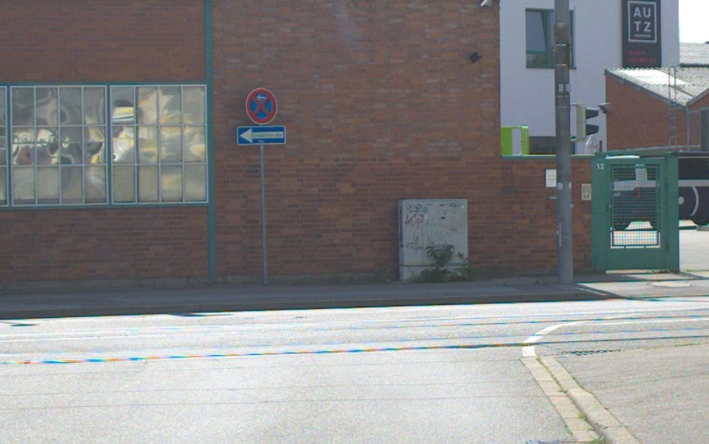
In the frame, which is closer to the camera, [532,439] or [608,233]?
[532,439]

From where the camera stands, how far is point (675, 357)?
61.8 ft

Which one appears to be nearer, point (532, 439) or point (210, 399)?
point (532, 439)

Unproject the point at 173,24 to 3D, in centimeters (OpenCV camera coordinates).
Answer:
(-299, -325, 3647)

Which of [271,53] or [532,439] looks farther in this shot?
[271,53]

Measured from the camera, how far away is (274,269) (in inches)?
1451

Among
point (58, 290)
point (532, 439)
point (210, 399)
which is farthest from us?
point (58, 290)

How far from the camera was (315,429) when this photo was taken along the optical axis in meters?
14.2

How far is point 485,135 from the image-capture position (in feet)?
123

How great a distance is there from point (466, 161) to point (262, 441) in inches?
955

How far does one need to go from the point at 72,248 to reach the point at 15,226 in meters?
0.98

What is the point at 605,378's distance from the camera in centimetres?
1747

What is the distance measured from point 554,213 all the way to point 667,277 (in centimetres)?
226

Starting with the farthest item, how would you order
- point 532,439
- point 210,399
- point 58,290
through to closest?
point 58,290
point 210,399
point 532,439

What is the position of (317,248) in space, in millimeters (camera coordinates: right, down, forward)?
(-621, 434, 36977)

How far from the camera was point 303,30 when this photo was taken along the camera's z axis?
36864 millimetres

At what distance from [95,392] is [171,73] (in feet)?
65.1

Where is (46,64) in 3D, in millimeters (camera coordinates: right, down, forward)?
(-5037, -2560, 36088)

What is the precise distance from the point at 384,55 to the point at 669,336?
52.2 feet

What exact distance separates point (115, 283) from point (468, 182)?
623 cm

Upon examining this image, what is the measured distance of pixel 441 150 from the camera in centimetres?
3734

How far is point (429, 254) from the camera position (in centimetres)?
3688

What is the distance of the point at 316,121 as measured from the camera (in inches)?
1454
